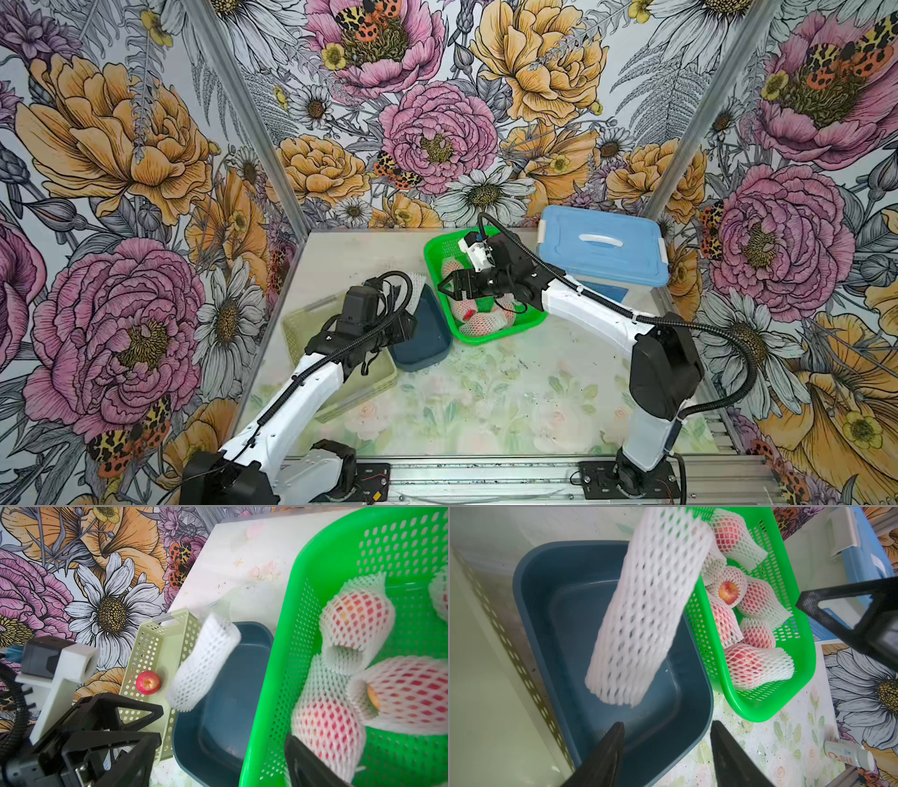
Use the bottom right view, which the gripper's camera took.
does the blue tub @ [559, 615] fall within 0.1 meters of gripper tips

no

